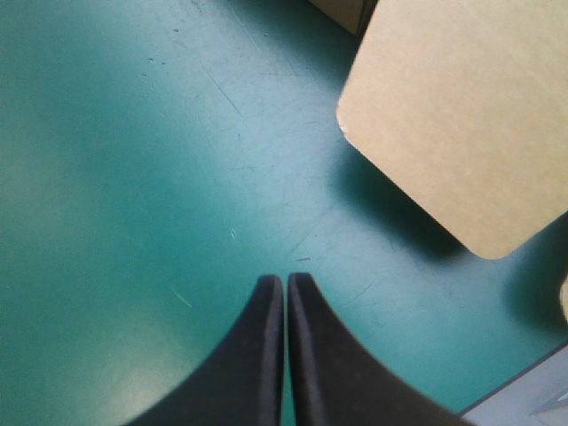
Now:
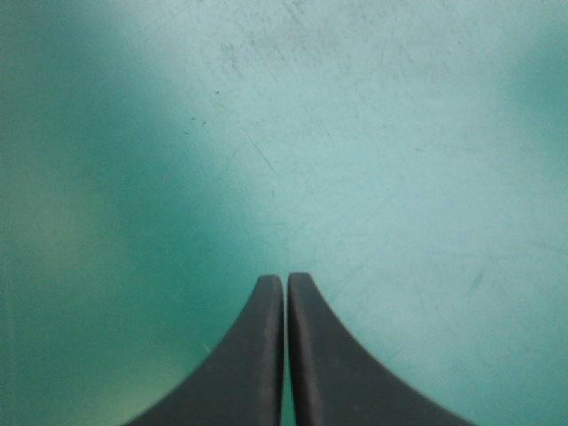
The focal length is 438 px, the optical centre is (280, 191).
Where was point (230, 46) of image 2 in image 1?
out of view
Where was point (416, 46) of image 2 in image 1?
out of view
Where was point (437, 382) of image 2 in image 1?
[405, 317]
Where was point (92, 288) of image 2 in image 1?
[52, 240]
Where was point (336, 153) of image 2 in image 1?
[304, 93]
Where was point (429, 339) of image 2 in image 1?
[397, 277]
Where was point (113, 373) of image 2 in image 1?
[79, 323]
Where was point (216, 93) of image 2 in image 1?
[175, 31]
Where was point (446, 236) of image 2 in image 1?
hidden
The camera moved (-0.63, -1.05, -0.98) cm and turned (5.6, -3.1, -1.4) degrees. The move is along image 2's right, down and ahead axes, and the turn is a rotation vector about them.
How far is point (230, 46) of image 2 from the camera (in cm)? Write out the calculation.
In image 1: out of view, so can't triangulate
Estimated depth ≈ 37.6 cm
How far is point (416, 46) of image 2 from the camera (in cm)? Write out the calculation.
In image 1: out of view, so can't triangulate
Estimated depth ≈ 35.5 cm
